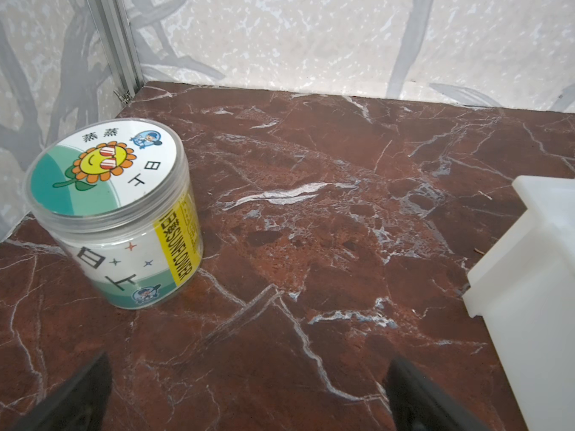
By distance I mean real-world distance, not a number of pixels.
Q1. Straight-line distance, point (329, 122) to point (466, 365)? No need to be exact. Answer in a sentence.
A1. The 3D distance between point (329, 122) and point (466, 365) comes to 0.25 metres.

Q2. Give me the depth of point (12, 360). No need to be exact. Answer in a sentence.
A2. Along the camera's viewing axis, point (12, 360) is 0.15 metres out.

Q3. Which of point (58, 144) and point (329, 122) is the camera farther from? Answer in a sentence.
A3. Between point (58, 144) and point (329, 122), the one lying at greater depth is point (329, 122).

Q4. Judging from the image, how far is point (460, 350) from point (12, 360)? No need to be exact. Answer in a sentence.
A4. In the real scene, point (460, 350) and point (12, 360) are separated by 0.27 metres, point to point.

Q5. Who's farther from the camera here, point (460, 350) or point (558, 287)? Answer in a sentence.
A5. From the camera's viewpoint, the farther of point (460, 350) and point (558, 287) is point (460, 350).

Q6. please estimate depth for point (466, 365)
No need to be exact. Answer in a sentence.
A6. Judging by eye, point (466, 365) is 0.18 metres from the camera.

Q7. Estimate the distance that separates point (226, 371) and point (558, 287). No need to be exact. Answer in a sentence.
A7. Between point (226, 371) and point (558, 287), the distance is 0.17 metres.

